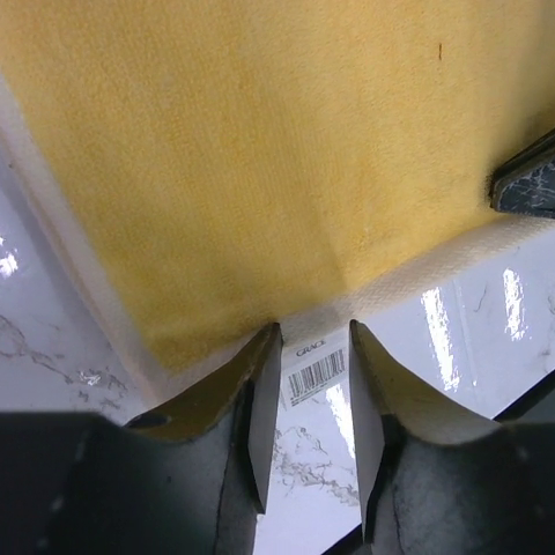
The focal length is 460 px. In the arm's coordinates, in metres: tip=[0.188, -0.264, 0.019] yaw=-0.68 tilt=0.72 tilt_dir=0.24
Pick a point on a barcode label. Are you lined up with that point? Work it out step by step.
Barcode label: pixel (305, 382)
Spot straight below the gripper: (296, 322)
Error right in the picture ≈ 0.004 m
Error up in the picture ≈ -0.026 m
Picture right, in the arm's axes = (cos(yaw), sin(yaw)) = (cos(-0.68), sin(-0.68)) = (0.778, -0.629)
Picture up, in the arm's axes = (-sin(yaw), cos(yaw)) = (0.629, 0.778)
Move = error right · picture right + error up · picture up = 0.004 · (0.778, -0.629) + (-0.026) · (0.629, 0.778) = (-0.013, -0.023) m
Goal = tip + move = (0.188, -0.264) + (-0.013, -0.023) = (0.175, -0.287) m
Distance to move = √((-0.013)² + (-0.023)²) = 0.026 m
Lined up (within 0.02 m)? 0.026 ≥ 0.02, so no
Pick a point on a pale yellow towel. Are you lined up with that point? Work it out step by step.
Pale yellow towel: pixel (252, 156)
Spot straight below the gripper: (296, 322)
Error right in the picture ≈ -0.015 m
Error up in the picture ≈ 0.057 m
Picture right, in the arm's axes = (cos(yaw), sin(yaw)) = (cos(-0.68), sin(-0.68)) = (0.778, -0.629)
Picture up, in the arm's axes = (-sin(yaw), cos(yaw)) = (0.629, 0.778)
Move = error right · picture right + error up · picture up = -0.015 · (0.778, -0.629) + 0.057 · (0.629, 0.778) = (0.024, 0.054) m
Goal = tip + move = (0.188, -0.264) + (0.024, 0.054) = (0.212, -0.210) m
Distance to move = √(0.024² + 0.054²) = 0.059 m
Lined up (within 0.02 m)? 0.059 ≥ 0.02, so no
